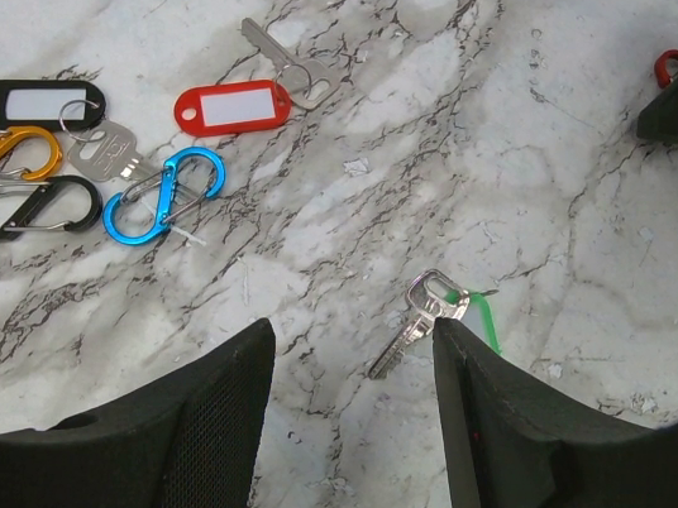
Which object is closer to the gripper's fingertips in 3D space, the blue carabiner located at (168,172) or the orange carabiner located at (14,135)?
The blue carabiner.

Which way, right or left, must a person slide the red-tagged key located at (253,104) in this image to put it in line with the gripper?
Right.

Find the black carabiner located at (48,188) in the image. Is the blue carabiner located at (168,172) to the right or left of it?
Right.

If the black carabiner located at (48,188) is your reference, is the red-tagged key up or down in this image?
Up.

